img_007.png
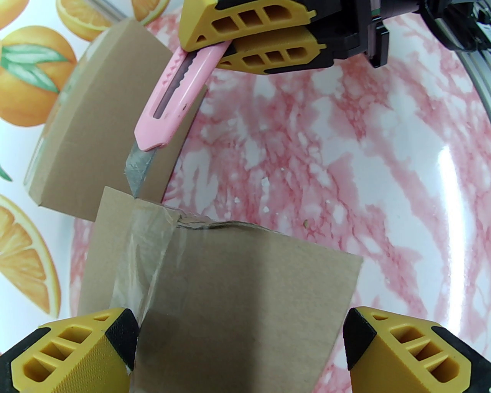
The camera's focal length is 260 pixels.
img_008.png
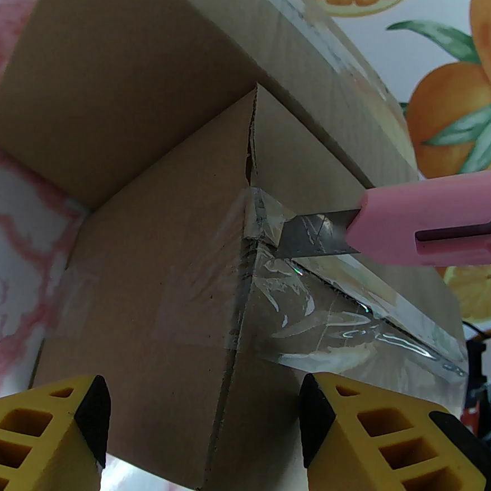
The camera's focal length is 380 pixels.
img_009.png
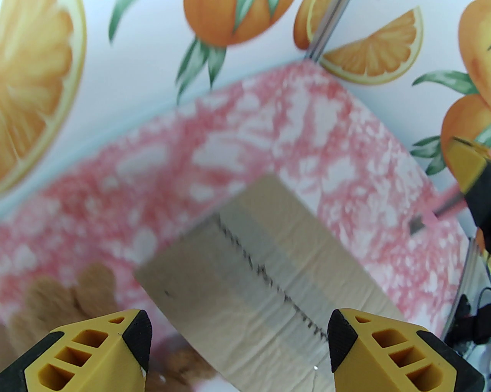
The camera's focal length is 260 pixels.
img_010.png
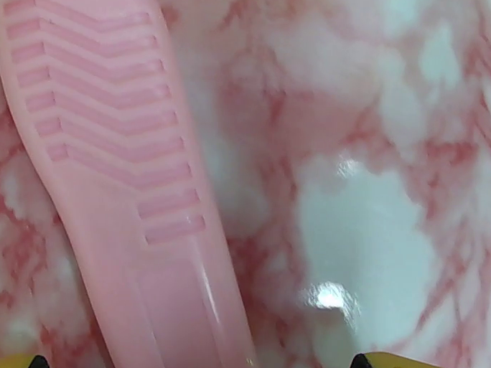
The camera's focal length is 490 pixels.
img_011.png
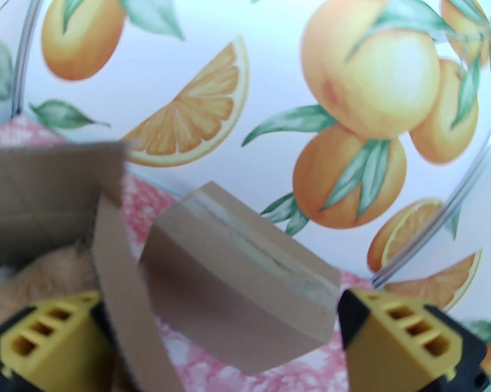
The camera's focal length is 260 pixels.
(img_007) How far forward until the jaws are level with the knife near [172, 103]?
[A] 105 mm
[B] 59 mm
[B]
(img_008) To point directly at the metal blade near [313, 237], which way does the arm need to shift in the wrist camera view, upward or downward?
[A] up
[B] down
[A]
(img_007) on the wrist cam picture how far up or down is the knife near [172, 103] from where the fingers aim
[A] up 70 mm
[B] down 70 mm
[A]
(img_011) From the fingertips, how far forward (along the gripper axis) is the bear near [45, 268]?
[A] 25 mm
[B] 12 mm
[A]
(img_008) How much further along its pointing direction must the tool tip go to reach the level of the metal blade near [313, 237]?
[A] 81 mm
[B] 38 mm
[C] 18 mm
[C]
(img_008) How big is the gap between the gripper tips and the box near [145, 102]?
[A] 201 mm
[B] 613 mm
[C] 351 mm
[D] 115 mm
[D]
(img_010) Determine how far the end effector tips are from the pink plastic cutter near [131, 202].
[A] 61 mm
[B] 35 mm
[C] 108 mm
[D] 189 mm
[B]
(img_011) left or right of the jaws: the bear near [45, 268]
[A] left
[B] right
[A]
